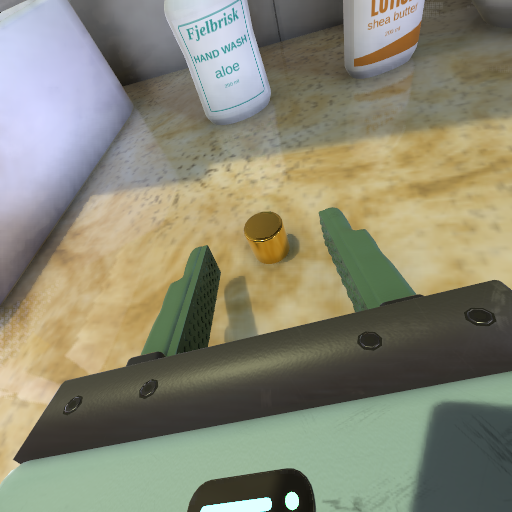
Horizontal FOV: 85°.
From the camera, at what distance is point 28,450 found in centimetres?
6.1

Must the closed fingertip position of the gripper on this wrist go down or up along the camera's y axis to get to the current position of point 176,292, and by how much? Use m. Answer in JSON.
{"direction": "down", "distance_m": 0.022}

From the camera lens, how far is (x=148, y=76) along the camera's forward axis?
44.7cm

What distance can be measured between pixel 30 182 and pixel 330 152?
26.4cm

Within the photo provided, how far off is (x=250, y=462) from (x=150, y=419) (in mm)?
25

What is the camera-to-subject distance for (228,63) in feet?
0.812

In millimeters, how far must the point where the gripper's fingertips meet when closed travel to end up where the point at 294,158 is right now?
110

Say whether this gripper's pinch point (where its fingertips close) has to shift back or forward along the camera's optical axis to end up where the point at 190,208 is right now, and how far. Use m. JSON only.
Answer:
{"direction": "forward", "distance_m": 0.079}

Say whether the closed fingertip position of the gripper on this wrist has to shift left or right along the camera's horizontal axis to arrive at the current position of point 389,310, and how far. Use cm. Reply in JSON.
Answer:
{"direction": "right", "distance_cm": 2.3}

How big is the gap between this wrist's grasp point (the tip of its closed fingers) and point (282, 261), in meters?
0.027

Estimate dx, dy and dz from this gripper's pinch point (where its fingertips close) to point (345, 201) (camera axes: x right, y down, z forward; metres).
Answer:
(0.055, -0.030, 0.036)

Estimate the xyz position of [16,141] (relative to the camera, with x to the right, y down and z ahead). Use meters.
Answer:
(-0.208, -0.099, 0.241)

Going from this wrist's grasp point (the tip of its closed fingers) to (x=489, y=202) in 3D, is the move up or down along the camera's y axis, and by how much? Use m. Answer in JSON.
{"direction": "up", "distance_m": 0.024}

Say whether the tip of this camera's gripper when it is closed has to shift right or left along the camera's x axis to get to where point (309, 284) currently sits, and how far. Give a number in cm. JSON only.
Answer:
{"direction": "right", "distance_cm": 2.5}

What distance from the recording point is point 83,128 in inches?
11.99

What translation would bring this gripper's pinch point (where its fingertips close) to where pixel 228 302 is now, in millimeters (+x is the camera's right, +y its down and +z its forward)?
(-23, 35, 17)

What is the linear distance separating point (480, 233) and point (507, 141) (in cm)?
8.0

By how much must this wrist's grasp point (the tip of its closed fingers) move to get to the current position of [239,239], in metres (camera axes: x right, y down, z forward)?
(-0.017, -0.005, 0.044)

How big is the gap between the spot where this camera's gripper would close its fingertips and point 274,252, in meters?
0.017

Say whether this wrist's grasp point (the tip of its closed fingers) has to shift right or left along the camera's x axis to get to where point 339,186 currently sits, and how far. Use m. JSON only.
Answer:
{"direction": "right", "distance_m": 0.054}
